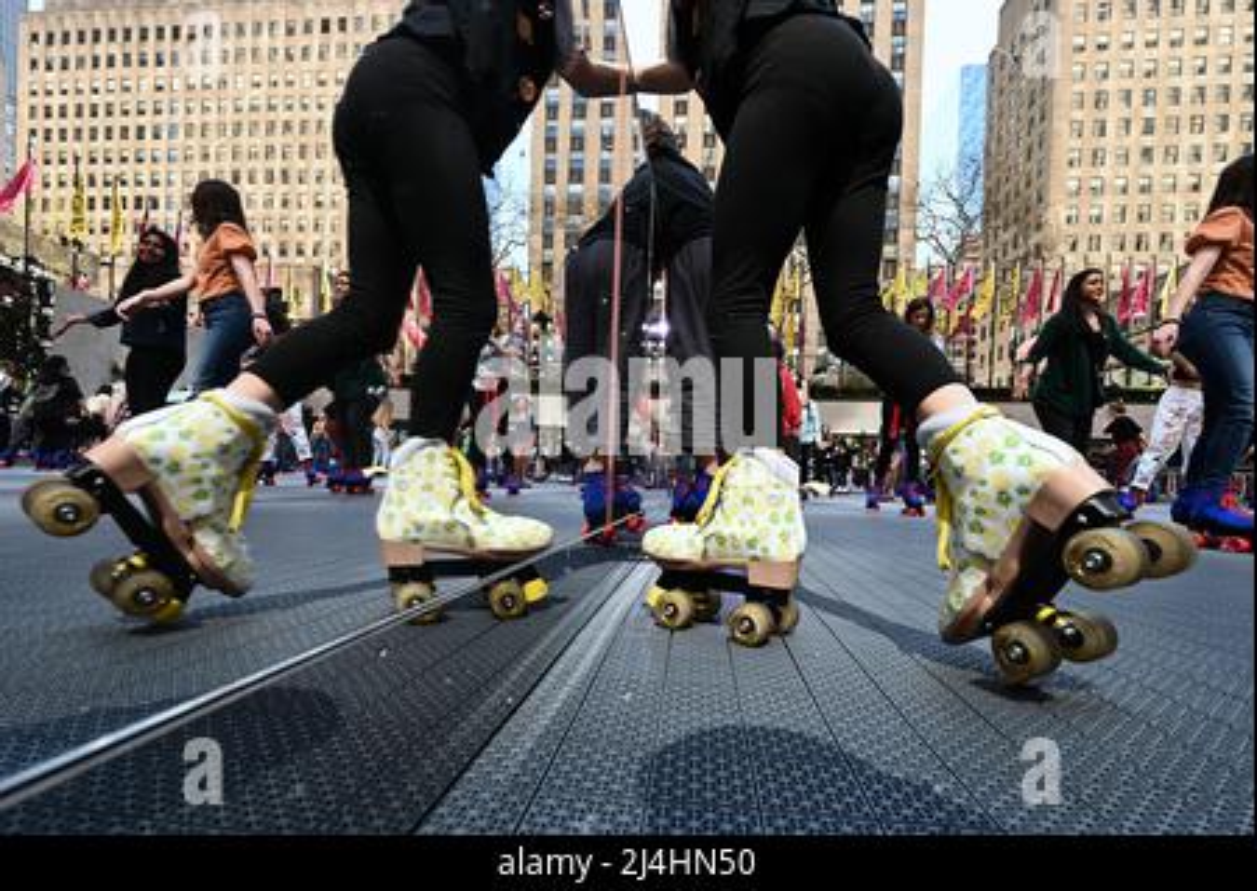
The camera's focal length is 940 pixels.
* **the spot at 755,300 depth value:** 164 centimetres
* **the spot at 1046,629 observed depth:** 120 centimetres
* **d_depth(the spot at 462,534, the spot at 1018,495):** 38 centimetres
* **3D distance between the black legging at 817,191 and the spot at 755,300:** 21 centimetres
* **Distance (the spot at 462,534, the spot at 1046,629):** 90 centimetres
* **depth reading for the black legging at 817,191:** 159 centimetres
